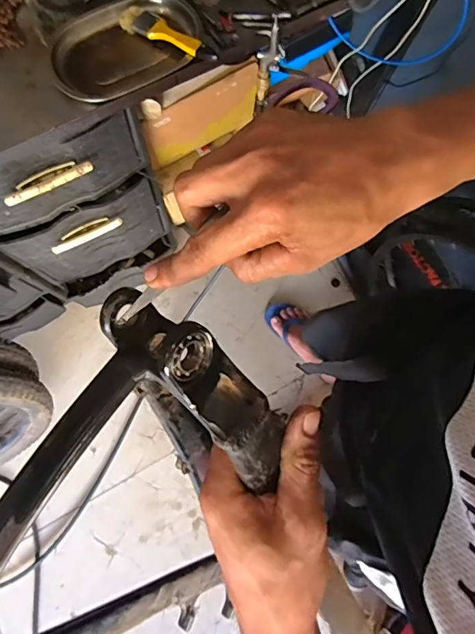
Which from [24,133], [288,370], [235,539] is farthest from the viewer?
[288,370]

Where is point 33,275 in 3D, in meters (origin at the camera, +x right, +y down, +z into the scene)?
(-0.476, -0.104, 1.070)

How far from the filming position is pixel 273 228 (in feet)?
0.778

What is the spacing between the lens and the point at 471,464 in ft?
1.043

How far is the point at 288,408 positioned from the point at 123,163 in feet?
2.734

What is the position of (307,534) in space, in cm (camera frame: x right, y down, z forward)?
(3.7, 11.3, 30.2)

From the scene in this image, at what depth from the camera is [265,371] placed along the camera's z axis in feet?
4.495

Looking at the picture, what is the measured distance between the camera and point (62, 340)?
1403mm

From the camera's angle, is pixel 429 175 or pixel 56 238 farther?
pixel 56 238

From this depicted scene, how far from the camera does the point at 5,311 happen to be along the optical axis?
3.708ft

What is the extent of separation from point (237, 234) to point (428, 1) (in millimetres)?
746

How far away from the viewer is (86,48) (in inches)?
23.11

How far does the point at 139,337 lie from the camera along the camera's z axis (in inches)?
12.25

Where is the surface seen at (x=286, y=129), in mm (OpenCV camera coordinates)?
(27, -104, 245)

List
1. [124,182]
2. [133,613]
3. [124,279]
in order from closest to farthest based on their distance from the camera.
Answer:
[133,613]
[124,182]
[124,279]

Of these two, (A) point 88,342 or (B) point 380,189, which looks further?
(A) point 88,342

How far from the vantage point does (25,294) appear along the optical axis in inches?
44.51

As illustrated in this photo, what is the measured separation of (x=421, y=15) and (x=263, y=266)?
2.423 feet

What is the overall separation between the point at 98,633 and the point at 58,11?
727 mm

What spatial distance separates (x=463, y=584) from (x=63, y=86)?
63.6 centimetres

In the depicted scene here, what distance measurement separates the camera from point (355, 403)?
0.520 metres

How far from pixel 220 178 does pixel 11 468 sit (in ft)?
4.299

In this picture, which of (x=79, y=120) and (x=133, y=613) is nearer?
(x=133, y=613)
